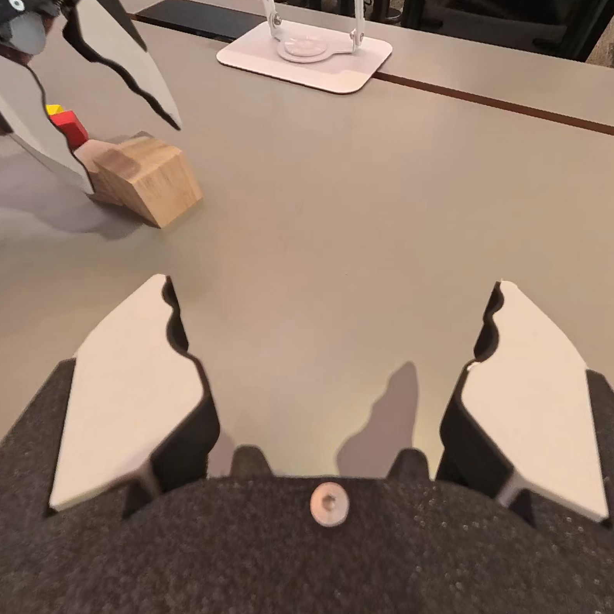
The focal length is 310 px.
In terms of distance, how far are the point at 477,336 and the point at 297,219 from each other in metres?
0.181

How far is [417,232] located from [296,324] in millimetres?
138

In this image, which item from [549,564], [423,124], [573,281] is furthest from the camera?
[423,124]

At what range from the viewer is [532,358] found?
0.257 ft

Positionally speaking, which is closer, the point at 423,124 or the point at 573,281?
the point at 573,281

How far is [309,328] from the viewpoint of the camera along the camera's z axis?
234 millimetres

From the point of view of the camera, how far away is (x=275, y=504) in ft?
0.169

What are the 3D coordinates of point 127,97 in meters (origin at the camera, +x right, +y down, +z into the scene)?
(-0.227, -0.270, 0.401)

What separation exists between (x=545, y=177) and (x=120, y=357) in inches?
15.21

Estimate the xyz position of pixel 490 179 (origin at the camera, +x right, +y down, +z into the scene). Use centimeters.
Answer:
(18.8, -13.2, 29.6)

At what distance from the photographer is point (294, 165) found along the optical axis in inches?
12.69

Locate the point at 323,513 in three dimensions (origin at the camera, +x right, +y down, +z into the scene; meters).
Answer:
(0.003, 0.033, 0.053)

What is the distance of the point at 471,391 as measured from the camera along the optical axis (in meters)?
0.071

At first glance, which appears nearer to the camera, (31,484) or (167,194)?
(31,484)

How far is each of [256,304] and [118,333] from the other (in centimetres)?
15.5

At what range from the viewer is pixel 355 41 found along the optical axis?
41.4 centimetres

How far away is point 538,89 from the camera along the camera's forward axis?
1.211 feet

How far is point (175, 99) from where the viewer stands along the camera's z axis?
1.297 ft

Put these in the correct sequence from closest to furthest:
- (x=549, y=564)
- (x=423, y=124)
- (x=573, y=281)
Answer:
1. (x=549, y=564)
2. (x=573, y=281)
3. (x=423, y=124)

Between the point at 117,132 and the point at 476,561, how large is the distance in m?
0.467

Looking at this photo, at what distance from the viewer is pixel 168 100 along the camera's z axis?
25.2cm

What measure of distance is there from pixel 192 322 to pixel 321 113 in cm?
29.7
